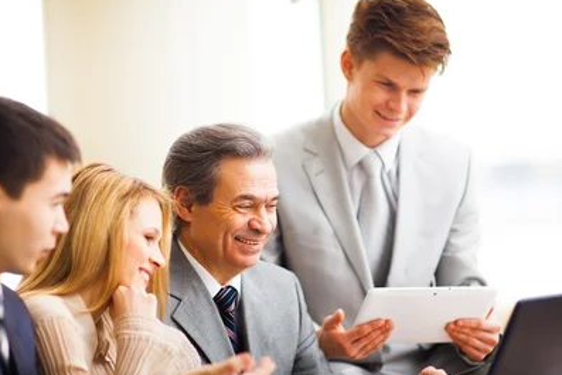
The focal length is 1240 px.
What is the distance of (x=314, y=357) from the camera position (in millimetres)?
3063

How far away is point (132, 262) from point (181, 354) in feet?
0.97

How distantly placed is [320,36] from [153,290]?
2.68 meters

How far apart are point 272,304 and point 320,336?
0.33 m

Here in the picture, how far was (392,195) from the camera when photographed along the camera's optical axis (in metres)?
3.87

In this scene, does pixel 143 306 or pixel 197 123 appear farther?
pixel 197 123

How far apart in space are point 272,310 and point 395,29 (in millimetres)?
1069

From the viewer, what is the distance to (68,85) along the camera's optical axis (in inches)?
181

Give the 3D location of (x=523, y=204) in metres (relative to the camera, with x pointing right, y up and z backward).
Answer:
(1.04, -0.07, -5.36)

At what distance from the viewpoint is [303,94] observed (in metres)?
5.12

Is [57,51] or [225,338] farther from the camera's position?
[57,51]

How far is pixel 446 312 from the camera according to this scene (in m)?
3.27

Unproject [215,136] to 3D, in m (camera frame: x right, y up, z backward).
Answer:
(-0.16, 0.12, -2.95)

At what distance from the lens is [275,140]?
387 cm

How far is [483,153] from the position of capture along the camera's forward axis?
535 centimetres

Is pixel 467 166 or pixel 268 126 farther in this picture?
pixel 268 126

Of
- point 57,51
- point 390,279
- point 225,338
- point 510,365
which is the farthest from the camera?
point 57,51

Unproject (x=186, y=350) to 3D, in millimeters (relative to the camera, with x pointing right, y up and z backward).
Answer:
(-206, -353, -2672)

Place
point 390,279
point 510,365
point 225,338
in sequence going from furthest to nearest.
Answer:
point 390,279 → point 225,338 → point 510,365

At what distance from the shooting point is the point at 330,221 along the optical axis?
3761mm

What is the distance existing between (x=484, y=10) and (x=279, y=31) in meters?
0.89

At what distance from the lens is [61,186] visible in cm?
187

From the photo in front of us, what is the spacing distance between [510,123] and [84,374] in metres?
3.39
